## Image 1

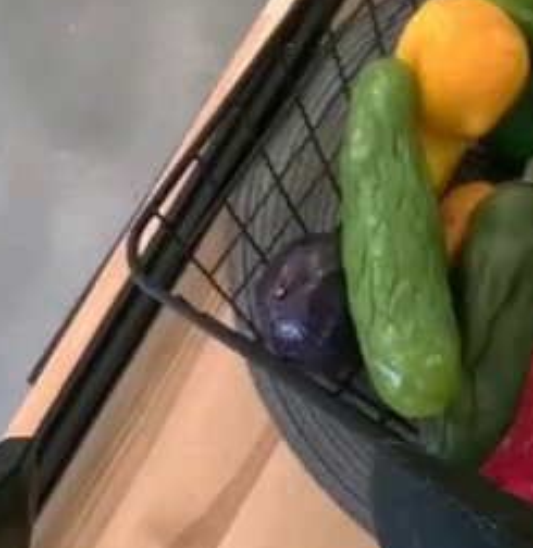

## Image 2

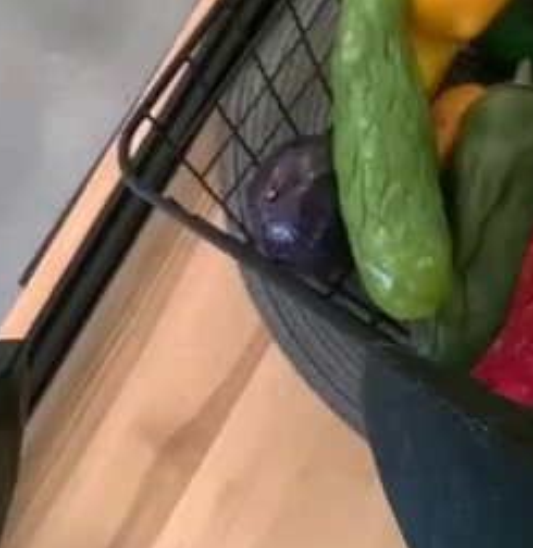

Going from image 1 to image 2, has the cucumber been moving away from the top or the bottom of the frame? The bottom
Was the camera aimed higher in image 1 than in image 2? Yes
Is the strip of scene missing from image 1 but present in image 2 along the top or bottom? Bottom
